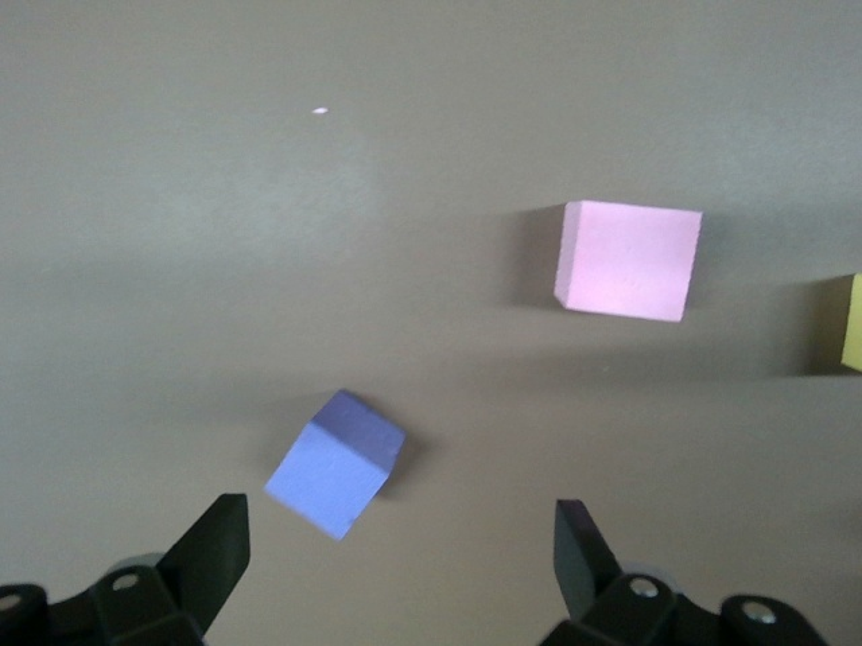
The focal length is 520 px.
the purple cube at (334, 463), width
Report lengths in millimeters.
59 mm

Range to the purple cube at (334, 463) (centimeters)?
32.0 cm

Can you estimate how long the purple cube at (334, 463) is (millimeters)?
84 mm

